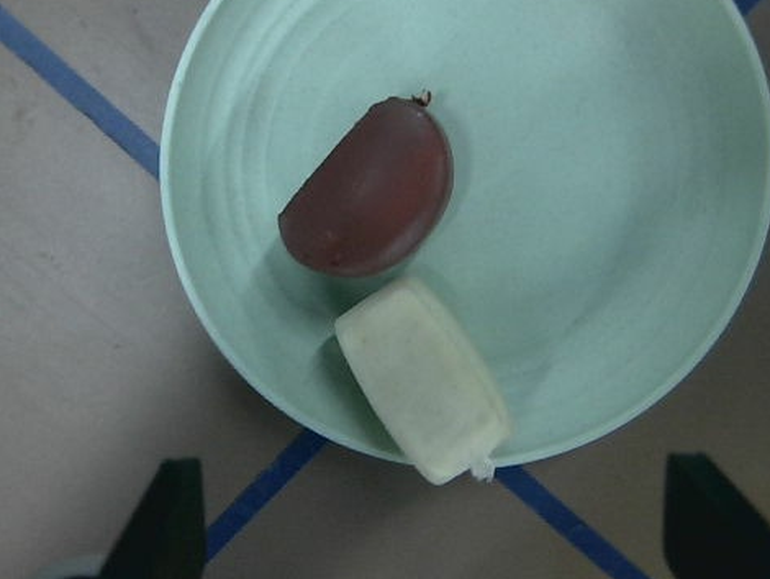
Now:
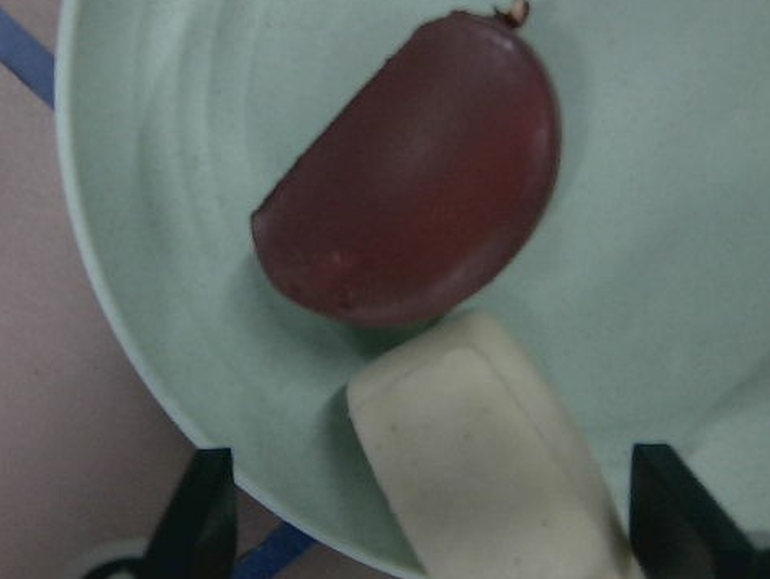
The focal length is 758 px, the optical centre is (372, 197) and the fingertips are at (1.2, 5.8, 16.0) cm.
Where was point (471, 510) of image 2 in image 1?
[411, 384]
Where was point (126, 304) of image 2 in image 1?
[196, 281]
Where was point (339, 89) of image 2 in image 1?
[323, 146]
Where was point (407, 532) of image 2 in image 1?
[374, 403]
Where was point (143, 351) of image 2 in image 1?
[206, 310]
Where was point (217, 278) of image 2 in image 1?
[246, 268]
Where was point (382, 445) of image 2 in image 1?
[357, 351]
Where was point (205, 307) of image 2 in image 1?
[241, 286]
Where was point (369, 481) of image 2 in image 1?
[347, 397]
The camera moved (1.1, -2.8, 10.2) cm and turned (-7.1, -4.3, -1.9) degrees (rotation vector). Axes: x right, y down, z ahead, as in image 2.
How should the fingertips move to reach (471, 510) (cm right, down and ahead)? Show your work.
In image 1: (411, 384)
Lens distortion: small
With the camera's turn undone = (411, 384) rotated by (7.1, 4.3, 1.9) degrees = (462, 290)
Disparity in y = 290 - 510 = -220 px
Pixels from centre = 290 - 197 = 93 px
Depth = (focal length * move down - pixels from centre * move ahead) / disparity = (758 * (-2.8) - 93 * 10.2) / (-220) = (-2122.4 - 948.6) / (-220) = -3071 / (-220) = 14.0 cm
Right of the camera = (x - centre x) * depth / focal length = (471 - 372) * 14.0 / 758 = 1.8 cm
Down from the camera = (y - centre y) * depth / focal length = (510 - 197) * 14.0 / 758 = 5.8 cm
From the fingertips = (right, down, depth) - fingertips = (1.8, 5.8, 14.0) - (1.2, 5.8, 16.0) = (0.6, 0.0, -2.0) cm
Between the fingers? yes
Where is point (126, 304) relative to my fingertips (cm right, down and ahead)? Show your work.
In image 1: (196, 281)
Lens distortion: small
With the camera's turn undone = (196, 281) rotated by (7.1, 4.3, 1.9) degrees = (255, 181)
Disparity in x = 255 - 126 = 129 px
Pixels from centre = 255 - 372 = -117 px
Depth = (focal length * move right - pixels from centre * move ahead) / disparity = (758 * 1.1 - (-117) * 10.2) / 129 = (833.8 - (-1193.4)) / 129 = 2027.2 / 129 = 15.7 cm
Right of the camera = (x - centre x) * depth / focal length = (126 - 372) * 15.7 / 758 = -5.1 cm
Down from the camera = (y - centre y) * depth / focal length = (304 - 197) * 15.7 / 758 = 2.2 cm
From the fingertips = (right, down, depth) - fingertips = (-5.1, 2.2, 15.7) - (1.2, 5.8, 16.0) = (-6.3, -3.6, -0.3) cm
Between the fingers? no
